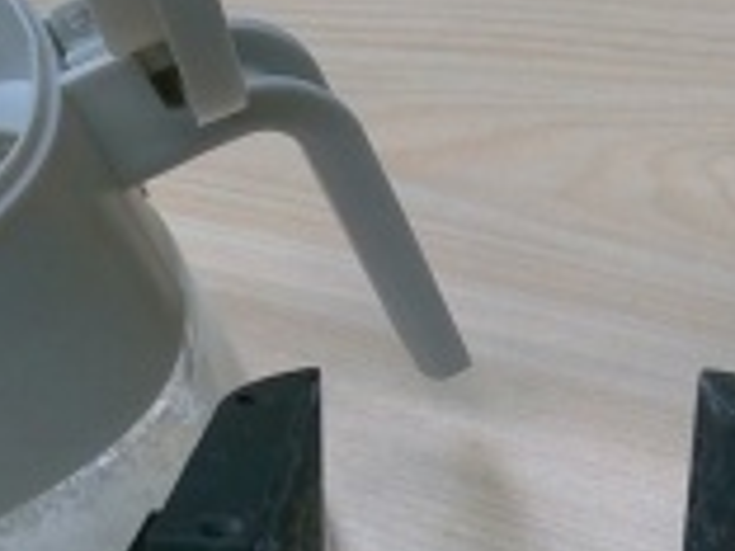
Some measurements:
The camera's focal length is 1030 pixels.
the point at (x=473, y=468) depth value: 19.4 cm
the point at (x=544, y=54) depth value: 28.7 cm
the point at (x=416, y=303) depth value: 17.2 cm
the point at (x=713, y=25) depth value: 27.4 cm
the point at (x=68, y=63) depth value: 13.1 cm
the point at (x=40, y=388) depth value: 12.1 cm
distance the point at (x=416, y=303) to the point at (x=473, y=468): 4.1 cm
